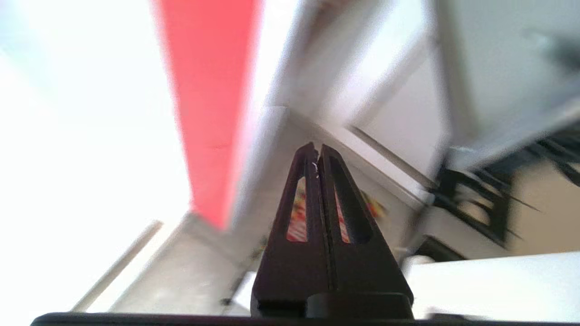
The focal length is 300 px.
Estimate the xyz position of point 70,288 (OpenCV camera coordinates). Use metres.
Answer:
(-0.493, 0.278, 0.649)

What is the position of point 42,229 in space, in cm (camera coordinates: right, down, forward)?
(-39.5, 10.3, 46.2)

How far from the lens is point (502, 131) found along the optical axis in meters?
0.375

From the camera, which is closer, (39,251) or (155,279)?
(39,251)

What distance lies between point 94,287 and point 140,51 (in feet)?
2.190

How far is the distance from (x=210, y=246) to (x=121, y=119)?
83.4cm

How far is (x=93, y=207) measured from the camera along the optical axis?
54.3 cm

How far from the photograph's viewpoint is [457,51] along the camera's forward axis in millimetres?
471

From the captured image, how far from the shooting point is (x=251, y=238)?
1248 millimetres

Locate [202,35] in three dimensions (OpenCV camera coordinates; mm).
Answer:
(-100, -146, 331)

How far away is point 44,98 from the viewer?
0.343 m

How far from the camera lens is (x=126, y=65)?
38.5 cm

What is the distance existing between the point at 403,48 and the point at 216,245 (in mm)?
994

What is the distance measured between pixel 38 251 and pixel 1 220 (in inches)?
5.02

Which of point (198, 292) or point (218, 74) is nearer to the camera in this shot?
point (218, 74)

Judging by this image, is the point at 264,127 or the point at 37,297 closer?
the point at 264,127

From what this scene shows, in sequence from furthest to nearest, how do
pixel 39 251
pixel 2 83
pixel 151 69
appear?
pixel 39 251 > pixel 151 69 > pixel 2 83

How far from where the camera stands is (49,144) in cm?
38.5

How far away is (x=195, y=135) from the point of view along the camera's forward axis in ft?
1.783

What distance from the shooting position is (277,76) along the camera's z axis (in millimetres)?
334

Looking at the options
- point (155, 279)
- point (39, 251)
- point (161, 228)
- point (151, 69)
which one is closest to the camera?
point (151, 69)

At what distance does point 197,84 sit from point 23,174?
0.829ft

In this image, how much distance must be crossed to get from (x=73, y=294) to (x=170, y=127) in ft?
1.561
